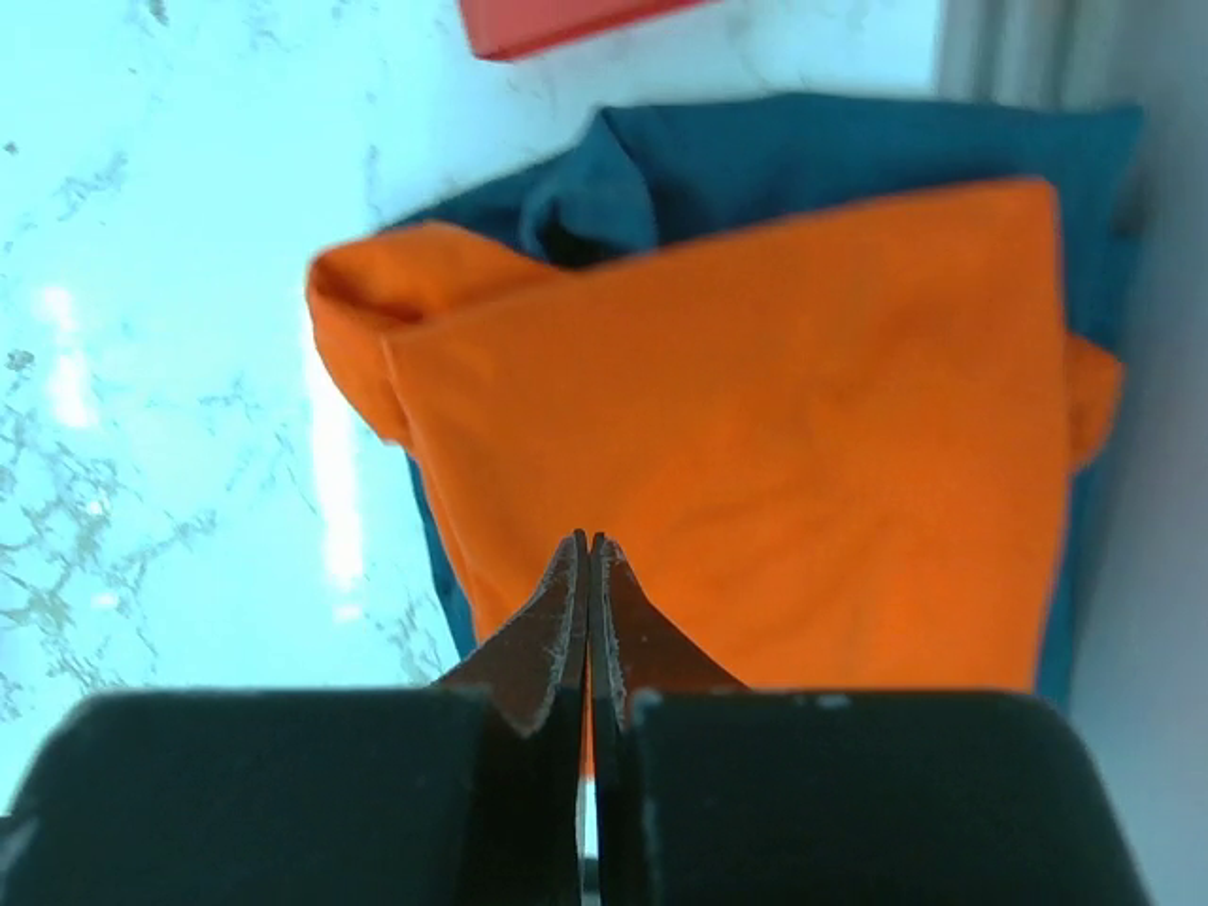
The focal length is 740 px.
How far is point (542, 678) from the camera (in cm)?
8.1
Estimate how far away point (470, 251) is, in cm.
22.6
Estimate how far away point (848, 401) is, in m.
0.23
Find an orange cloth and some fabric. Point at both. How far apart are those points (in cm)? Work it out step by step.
Orange cloth: at (823, 419), depth: about 22.9 cm
Fabric: at (652, 178), depth: about 24.0 cm
Gap across the image: about 9.5 cm
Depth gap = 24.0 - 22.9 = 1.1 cm
Straight-line distance = sqrt(gap across the image^2 + depth gap^2) = sqrt(9.5^2 + 1.1^2) = 9.6 cm
